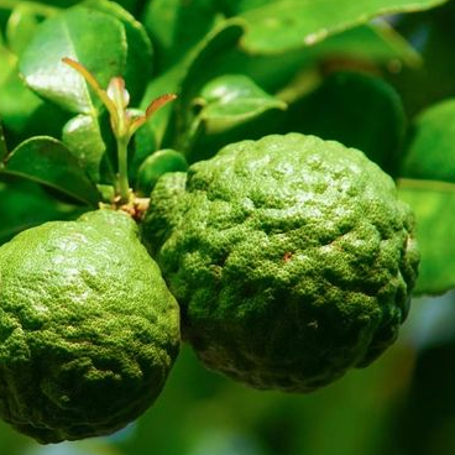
In this photo, of the bumpy lime at (286, 260) and the surface at (327, 90), the one closer to the camera is the bumpy lime at (286, 260).
The actual distance between the bumpy lime at (286, 260) and the surface at (176, 45) is close to 99 millimetres.
The image puts the surface at (162, 268) at a depth of 416 millimetres.
The Euclidean distance from the surface at (162, 268) to the surface at (327, 90) measures 87 millimetres.
Seen from the camera, the surface at (83, 187) lies at a depth of 430 millimetres.
